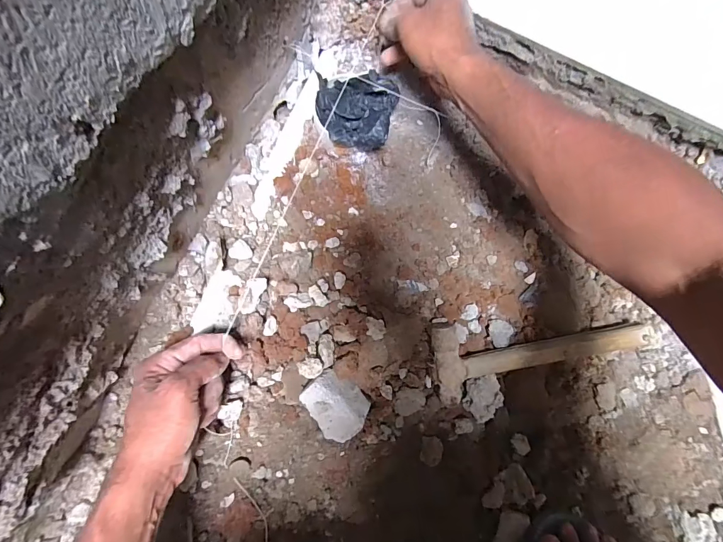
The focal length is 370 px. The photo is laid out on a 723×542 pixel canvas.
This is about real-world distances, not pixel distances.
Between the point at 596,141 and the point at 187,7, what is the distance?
0.943 feet

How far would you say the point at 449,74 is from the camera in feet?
1.120

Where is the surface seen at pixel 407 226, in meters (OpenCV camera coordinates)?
(0.059, -0.056, 0.468)

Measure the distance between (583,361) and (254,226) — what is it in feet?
1.471

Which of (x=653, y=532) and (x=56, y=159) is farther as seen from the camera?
(x=653, y=532)

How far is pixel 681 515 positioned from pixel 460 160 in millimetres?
535

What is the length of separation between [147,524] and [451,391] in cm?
29.8

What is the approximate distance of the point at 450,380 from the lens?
16.43 inches

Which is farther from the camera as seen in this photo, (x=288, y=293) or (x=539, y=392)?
(x=539, y=392)

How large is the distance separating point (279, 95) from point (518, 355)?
1.413 feet

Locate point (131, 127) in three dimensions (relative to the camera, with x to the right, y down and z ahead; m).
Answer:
(-0.150, -0.094, 0.249)

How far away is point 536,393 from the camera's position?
46.5 centimetres

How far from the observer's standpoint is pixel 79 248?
244 millimetres

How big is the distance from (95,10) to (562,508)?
0.621 meters

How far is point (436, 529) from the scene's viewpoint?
0.448 meters

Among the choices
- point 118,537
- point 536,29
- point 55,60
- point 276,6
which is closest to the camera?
point 55,60

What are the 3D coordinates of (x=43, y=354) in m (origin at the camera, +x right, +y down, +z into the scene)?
(-0.212, 0.056, 0.259)

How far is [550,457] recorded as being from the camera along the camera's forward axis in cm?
46.6

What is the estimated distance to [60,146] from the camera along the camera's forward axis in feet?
0.597

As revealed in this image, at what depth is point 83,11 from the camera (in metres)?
0.164

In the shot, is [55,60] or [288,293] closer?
[55,60]

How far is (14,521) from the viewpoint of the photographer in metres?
0.290

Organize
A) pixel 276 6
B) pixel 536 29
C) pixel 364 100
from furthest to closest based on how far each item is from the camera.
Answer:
pixel 536 29
pixel 364 100
pixel 276 6
